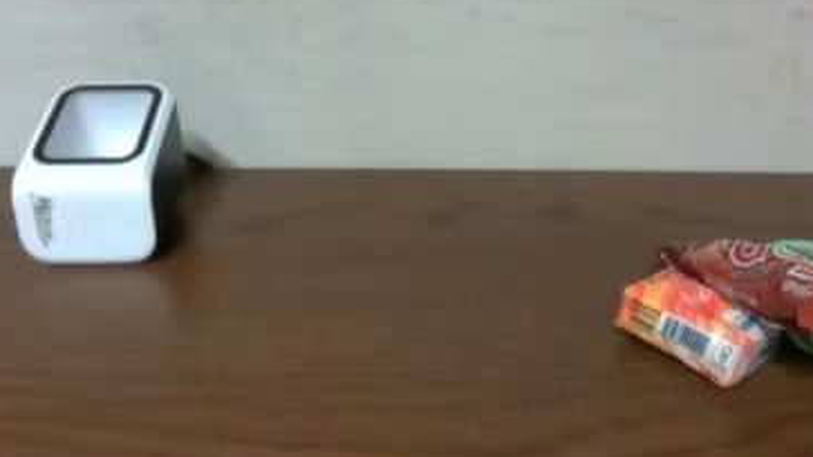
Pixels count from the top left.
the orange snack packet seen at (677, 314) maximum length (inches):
3.1
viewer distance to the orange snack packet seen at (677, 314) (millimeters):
387
